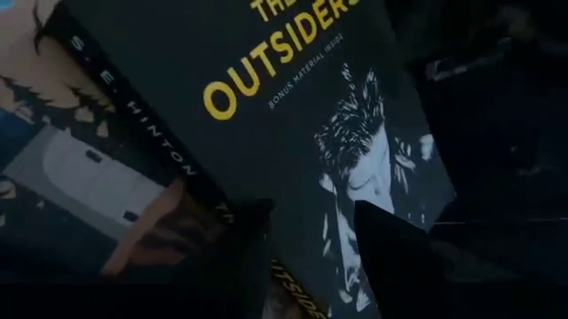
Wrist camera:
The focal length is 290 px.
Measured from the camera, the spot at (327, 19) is 13.6 cm away.
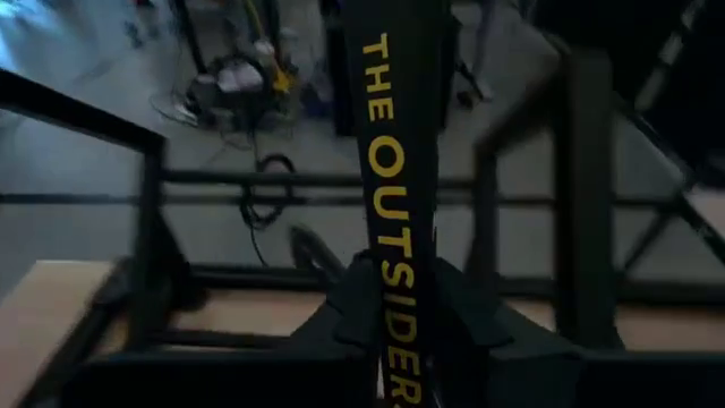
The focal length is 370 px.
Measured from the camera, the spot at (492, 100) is 238.8 cm away.
